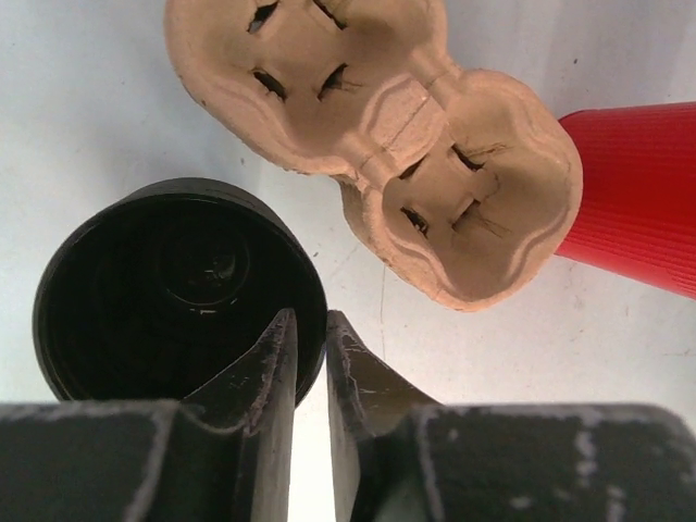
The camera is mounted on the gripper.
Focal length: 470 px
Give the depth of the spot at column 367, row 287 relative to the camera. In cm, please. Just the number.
31.6
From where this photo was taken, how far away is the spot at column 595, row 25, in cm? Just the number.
32.3
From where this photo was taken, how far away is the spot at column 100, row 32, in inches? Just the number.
9.1
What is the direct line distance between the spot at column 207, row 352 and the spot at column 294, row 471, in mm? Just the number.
171
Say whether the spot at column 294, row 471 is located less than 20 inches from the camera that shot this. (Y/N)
Y.
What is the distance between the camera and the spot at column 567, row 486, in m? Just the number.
0.031
